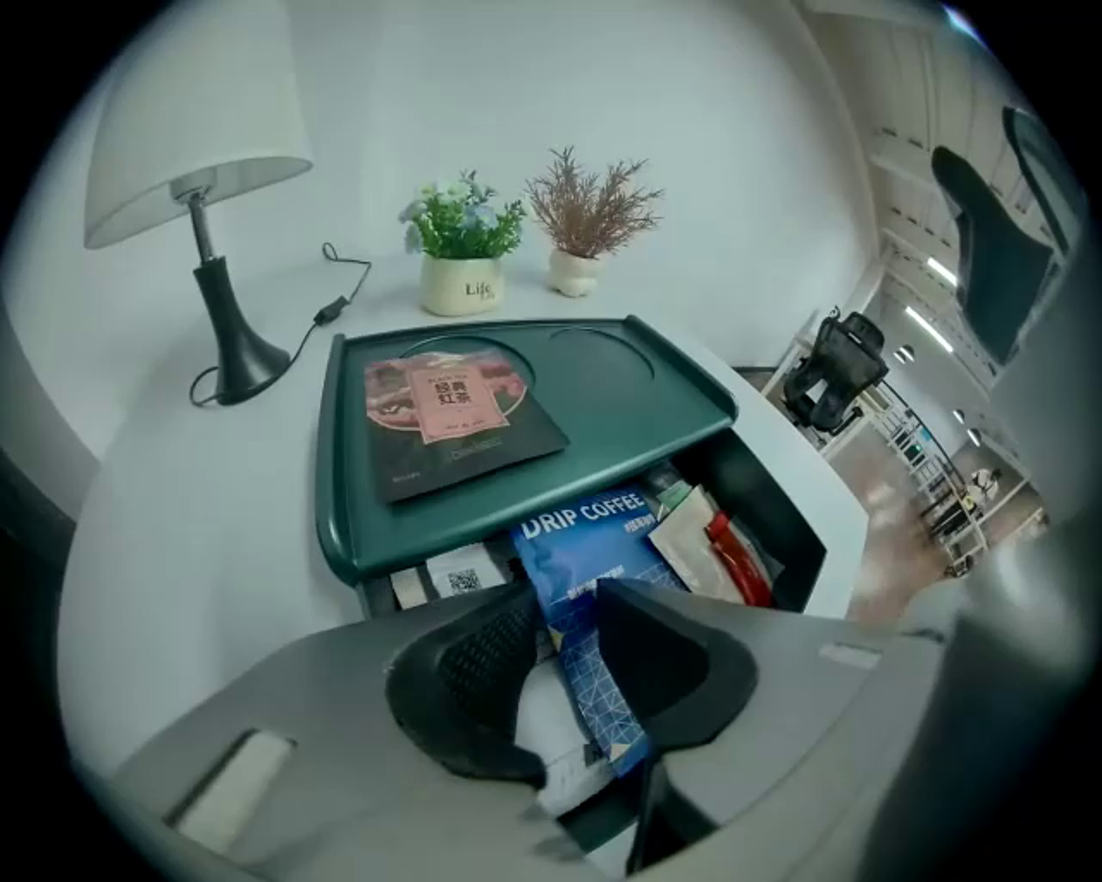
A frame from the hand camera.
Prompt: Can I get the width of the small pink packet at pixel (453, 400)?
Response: 3.6 centimetres

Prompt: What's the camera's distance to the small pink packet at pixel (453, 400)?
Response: 11.6 centimetres

